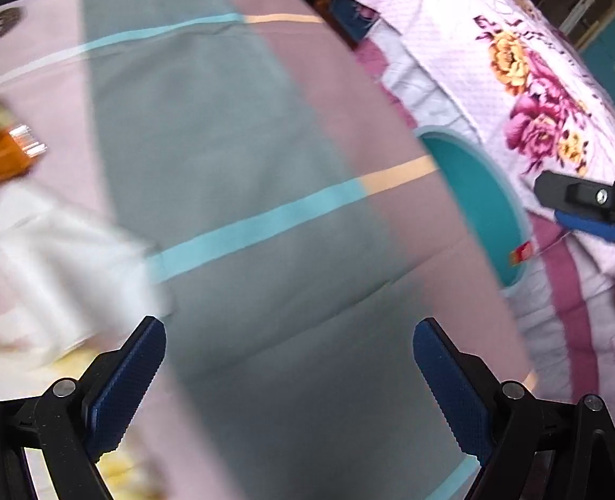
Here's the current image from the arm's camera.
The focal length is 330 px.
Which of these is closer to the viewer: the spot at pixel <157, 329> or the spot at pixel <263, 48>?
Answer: Comparing the spot at pixel <157, 329> with the spot at pixel <263, 48>, the nearer to the camera is the spot at pixel <157, 329>.
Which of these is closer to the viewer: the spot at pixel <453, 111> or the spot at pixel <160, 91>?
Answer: Comparing the spot at pixel <453, 111> with the spot at pixel <160, 91>, the nearer to the camera is the spot at pixel <160, 91>.
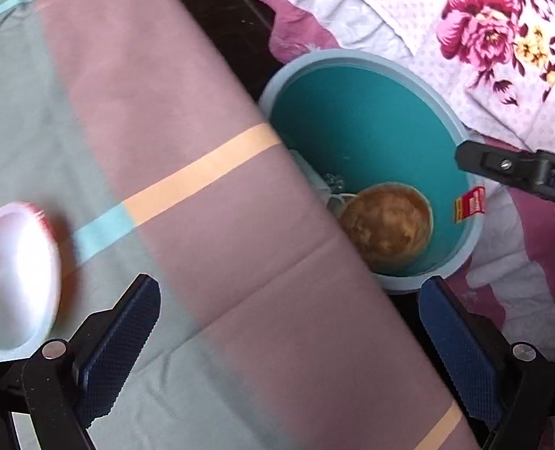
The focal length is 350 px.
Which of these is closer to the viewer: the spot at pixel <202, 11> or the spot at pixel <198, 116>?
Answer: Comparing the spot at pixel <202, 11> with the spot at pixel <198, 116>, the nearer to the camera is the spot at pixel <198, 116>.
